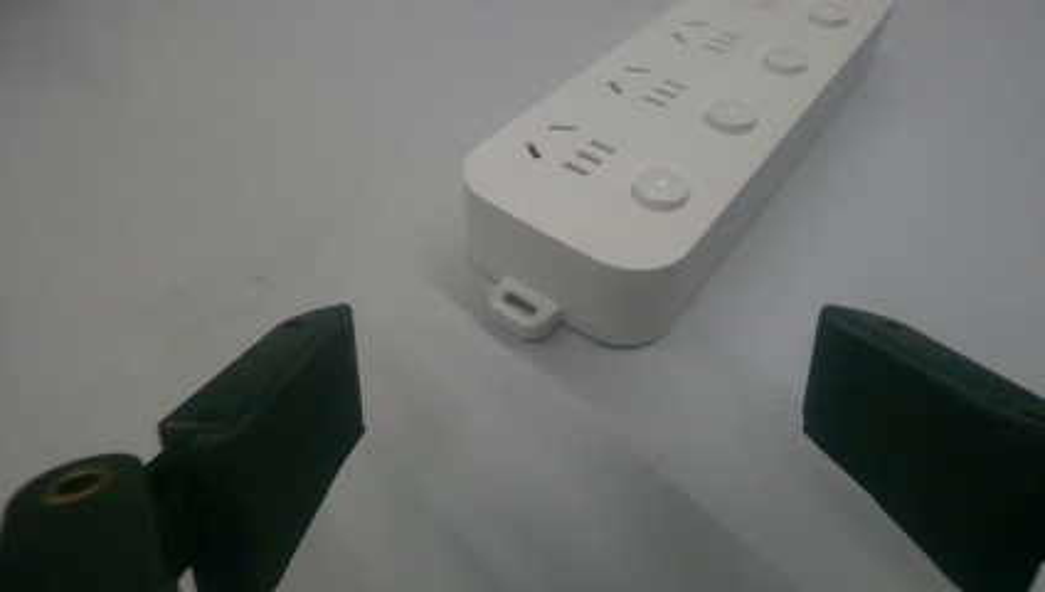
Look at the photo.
Input: Looking at the picture, what's the actual width of the round white button near (x=659, y=188) (millimeters)? A rough figure will do. Just the number.
Output: 14
